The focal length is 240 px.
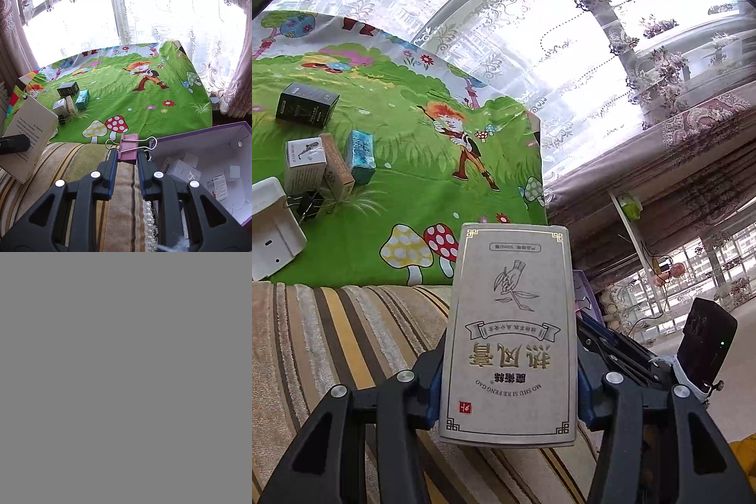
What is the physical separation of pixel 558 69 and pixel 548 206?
2.290 ft

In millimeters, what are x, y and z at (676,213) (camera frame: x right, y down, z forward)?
(1222, -295, 1362)

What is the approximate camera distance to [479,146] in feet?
1.62

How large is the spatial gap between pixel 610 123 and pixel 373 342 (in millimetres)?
1179

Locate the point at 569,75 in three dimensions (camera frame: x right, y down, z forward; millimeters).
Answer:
(223, -630, 653)

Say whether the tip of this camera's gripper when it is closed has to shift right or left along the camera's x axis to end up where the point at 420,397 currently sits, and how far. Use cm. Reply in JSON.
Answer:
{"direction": "left", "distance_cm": 3.2}

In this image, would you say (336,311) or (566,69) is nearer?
(336,311)

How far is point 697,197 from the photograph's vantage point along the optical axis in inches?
49.00

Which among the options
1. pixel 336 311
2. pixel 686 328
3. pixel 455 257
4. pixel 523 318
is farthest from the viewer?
pixel 455 257

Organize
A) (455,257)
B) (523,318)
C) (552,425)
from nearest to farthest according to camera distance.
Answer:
(552,425) < (523,318) < (455,257)

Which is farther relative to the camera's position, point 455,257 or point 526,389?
point 455,257

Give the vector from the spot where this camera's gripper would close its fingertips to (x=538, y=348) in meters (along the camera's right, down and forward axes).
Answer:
(0.011, -0.006, -0.042)

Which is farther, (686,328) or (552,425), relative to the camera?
(686,328)

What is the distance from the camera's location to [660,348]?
1.41 meters

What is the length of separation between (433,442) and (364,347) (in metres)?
0.06

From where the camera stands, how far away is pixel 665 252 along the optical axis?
1459 millimetres

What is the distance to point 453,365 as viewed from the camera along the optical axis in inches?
3.21

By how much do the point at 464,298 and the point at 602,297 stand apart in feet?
6.59

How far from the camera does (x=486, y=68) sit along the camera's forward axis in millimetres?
585

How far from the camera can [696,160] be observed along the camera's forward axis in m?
1.08

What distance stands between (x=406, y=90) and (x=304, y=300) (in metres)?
0.48

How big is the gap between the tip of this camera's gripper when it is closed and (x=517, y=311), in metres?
0.04

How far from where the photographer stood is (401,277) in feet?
0.74

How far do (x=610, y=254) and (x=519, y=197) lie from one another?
1457 millimetres

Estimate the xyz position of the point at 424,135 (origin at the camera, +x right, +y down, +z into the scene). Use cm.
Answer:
(-13.9, -20.5, 36.5)

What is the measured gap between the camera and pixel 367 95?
0.990 feet

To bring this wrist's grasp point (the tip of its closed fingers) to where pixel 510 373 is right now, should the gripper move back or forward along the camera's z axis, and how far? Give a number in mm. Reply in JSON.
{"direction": "back", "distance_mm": 47}
